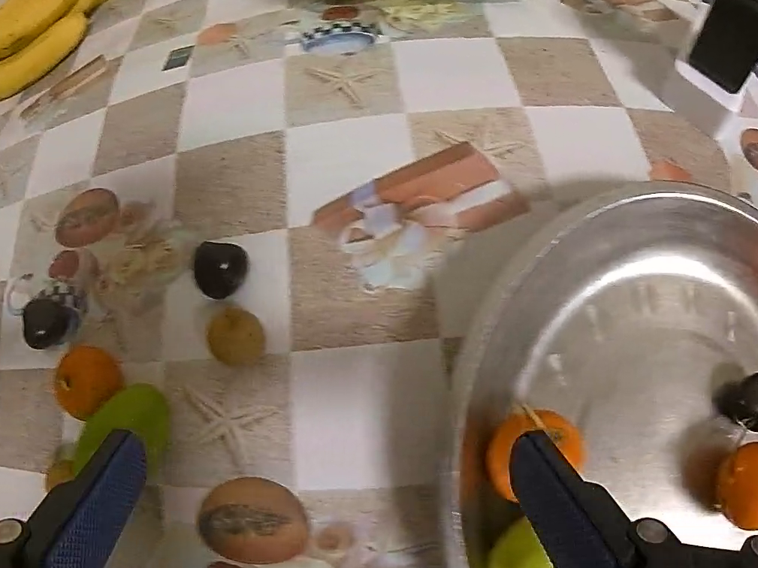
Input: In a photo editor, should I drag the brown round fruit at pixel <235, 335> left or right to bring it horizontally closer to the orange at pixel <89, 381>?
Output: left
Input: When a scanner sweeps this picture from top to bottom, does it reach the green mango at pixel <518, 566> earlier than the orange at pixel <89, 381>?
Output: no
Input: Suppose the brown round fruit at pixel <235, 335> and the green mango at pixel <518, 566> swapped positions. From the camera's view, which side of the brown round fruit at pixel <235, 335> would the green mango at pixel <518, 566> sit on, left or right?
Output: left
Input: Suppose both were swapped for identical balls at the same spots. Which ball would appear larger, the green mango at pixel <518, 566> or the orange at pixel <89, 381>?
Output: the green mango
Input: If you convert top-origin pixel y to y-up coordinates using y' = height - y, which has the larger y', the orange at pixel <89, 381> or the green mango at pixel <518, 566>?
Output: the orange
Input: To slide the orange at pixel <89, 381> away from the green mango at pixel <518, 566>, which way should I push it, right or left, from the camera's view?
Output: left
